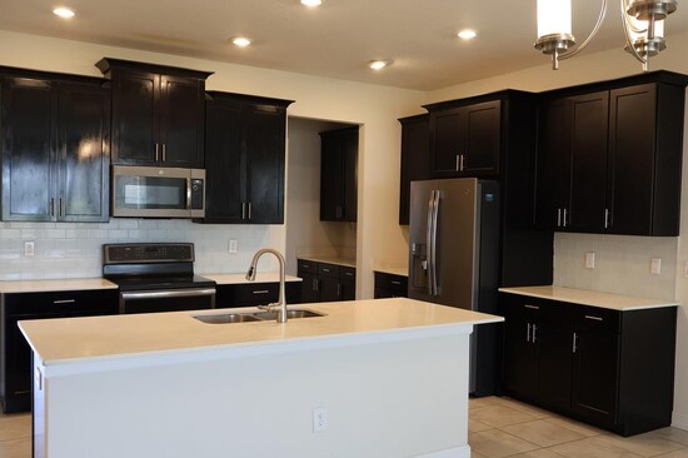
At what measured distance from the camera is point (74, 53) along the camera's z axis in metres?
5.03

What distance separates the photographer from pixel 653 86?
4254 mm

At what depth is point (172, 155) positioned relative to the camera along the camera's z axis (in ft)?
16.6

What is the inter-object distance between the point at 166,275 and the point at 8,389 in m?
1.39

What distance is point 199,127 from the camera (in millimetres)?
5138

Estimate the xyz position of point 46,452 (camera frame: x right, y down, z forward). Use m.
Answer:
(-1.18, 0.89, 2.54)

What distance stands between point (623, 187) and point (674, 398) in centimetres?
155

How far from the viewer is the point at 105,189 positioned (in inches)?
191

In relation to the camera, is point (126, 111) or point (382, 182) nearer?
point (126, 111)

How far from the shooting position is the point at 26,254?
4.91 m

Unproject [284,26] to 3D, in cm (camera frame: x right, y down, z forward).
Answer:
(-42, -143, 451)

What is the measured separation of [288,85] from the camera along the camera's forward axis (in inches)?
235

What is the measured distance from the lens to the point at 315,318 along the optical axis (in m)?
3.41

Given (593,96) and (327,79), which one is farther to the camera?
(327,79)

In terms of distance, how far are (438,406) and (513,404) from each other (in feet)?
5.23

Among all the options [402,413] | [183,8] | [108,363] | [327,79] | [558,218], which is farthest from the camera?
[327,79]

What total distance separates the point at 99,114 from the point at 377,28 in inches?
85.1

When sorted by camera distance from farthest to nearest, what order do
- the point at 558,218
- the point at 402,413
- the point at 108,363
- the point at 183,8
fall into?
the point at 558,218 → the point at 183,8 → the point at 402,413 → the point at 108,363

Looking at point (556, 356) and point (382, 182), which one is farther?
point (382, 182)

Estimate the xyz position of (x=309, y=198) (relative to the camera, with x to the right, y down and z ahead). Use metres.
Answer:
(-0.42, -0.37, 7.76)

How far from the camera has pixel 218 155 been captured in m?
5.30

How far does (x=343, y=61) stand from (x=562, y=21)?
348cm

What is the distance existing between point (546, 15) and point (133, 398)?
2239mm
